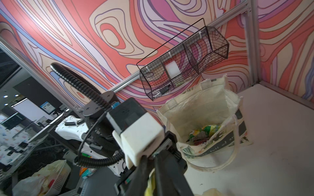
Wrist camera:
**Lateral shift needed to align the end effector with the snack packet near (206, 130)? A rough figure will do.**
For the fingers to line up with the snack packet near (206, 130), the hand should shift 9 in right.

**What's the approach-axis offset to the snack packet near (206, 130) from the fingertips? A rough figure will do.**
The approach depth from the fingertips to the snack packet near (206, 130) is about 11 in.

